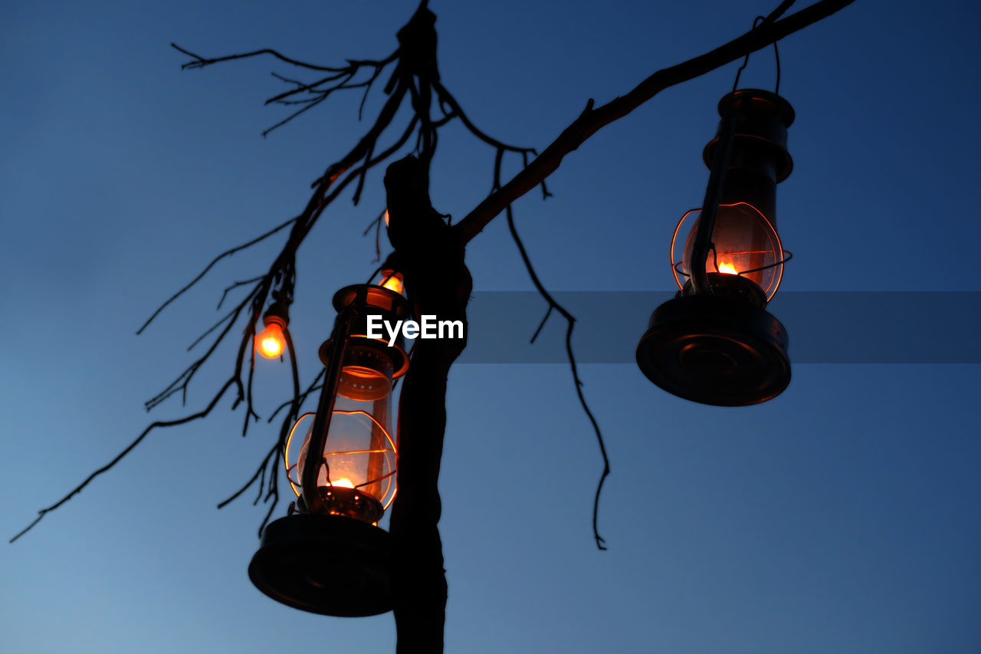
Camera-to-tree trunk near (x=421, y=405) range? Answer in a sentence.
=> The depth of the tree trunk near (x=421, y=405) is 997 mm.
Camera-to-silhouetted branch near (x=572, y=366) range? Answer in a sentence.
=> The depth of the silhouetted branch near (x=572, y=366) is 1055 mm.
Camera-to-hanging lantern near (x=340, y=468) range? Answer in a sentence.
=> The depth of the hanging lantern near (x=340, y=468) is 1133 mm.
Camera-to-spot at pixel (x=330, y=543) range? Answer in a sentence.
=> The depth of the spot at pixel (x=330, y=543) is 948 mm.
